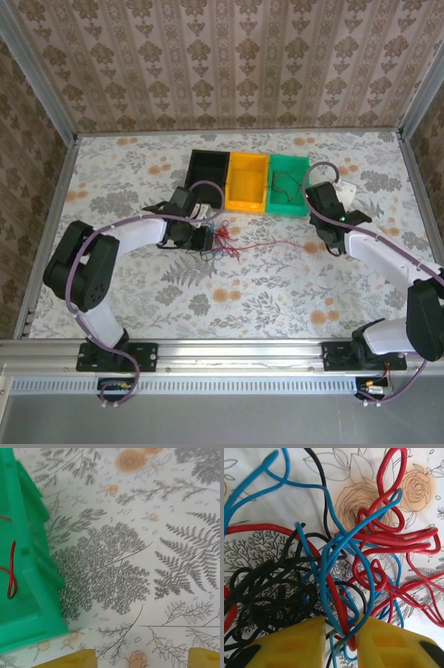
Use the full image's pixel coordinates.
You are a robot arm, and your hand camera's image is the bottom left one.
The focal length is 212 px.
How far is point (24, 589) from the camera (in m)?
0.22
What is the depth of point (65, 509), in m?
0.26
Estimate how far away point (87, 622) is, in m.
0.21
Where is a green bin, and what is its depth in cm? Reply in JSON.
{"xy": [35, 583], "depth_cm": 15.3}
